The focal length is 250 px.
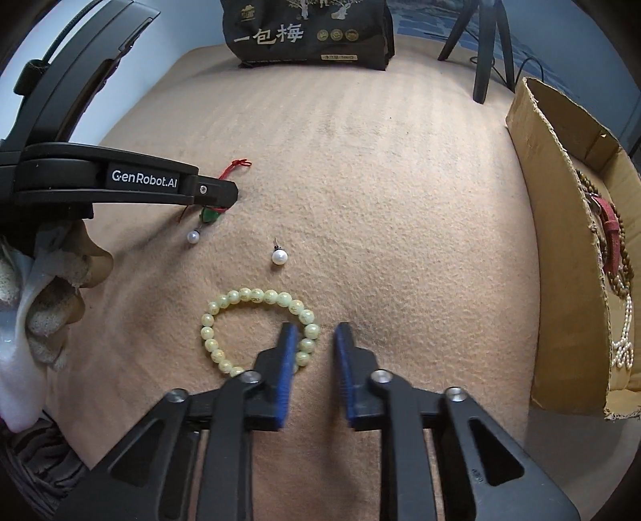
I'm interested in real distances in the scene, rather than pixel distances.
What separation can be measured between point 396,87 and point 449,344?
0.25 metres

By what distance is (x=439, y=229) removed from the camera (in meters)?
0.13

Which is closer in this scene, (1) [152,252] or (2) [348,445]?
(2) [348,445]

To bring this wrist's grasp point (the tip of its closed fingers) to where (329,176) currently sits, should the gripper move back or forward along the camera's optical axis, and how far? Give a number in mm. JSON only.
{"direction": "forward", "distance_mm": 31}

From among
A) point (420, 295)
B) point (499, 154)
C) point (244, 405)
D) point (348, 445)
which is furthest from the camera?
point (499, 154)

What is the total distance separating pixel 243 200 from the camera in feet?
0.54

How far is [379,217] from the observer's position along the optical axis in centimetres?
14.2

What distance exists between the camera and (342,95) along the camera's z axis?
0.662 feet

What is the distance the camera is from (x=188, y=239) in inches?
6.06

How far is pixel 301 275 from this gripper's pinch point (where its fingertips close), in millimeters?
33

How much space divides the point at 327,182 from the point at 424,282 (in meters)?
0.09

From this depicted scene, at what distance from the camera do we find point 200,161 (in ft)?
0.63

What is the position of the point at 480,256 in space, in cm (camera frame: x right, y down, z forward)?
(9.8, -0.6, 12.3)

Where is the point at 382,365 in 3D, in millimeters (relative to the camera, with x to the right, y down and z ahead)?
(33, 49, 112)

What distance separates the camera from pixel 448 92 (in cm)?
19.3

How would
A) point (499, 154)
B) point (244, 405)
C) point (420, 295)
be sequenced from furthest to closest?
point (499, 154), point (420, 295), point (244, 405)

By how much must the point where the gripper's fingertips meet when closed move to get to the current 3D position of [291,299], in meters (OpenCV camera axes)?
(-0.014, -0.019, 0.002)

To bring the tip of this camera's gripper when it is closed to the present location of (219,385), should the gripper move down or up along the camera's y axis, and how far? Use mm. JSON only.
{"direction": "down", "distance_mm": 30}

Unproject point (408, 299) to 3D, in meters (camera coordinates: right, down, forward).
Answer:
(0.048, 0.017, 0.122)

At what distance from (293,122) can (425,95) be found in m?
0.14

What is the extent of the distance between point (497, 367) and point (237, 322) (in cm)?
14.9

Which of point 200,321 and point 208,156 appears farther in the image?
point 208,156

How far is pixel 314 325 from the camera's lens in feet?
0.40

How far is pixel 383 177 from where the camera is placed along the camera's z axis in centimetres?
15.3

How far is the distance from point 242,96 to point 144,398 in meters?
0.31

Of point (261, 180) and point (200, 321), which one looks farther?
point (261, 180)

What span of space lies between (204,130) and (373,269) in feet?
0.73
